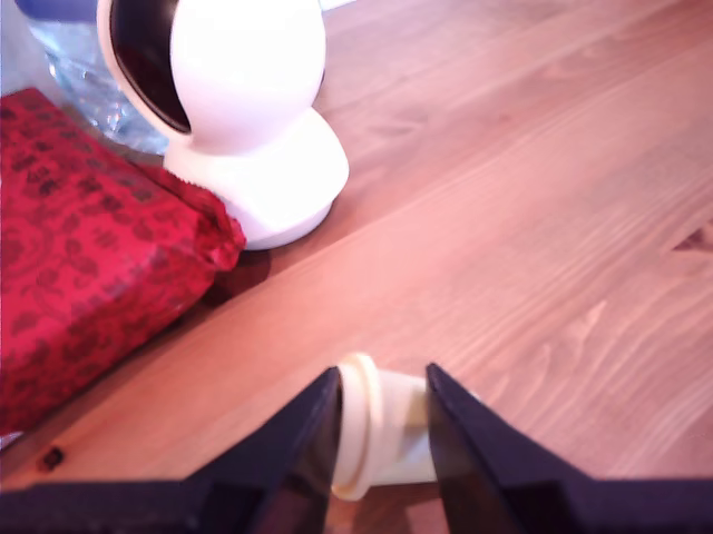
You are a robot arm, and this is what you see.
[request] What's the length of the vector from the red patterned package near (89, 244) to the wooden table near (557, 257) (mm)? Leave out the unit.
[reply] 174
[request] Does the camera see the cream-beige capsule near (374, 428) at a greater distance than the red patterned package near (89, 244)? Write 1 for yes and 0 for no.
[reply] 0
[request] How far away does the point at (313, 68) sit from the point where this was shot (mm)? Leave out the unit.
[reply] 186
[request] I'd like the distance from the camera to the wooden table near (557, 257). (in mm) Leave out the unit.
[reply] 205
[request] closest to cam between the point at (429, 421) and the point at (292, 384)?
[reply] point at (429, 421)
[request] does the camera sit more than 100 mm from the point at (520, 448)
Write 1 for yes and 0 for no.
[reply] 0
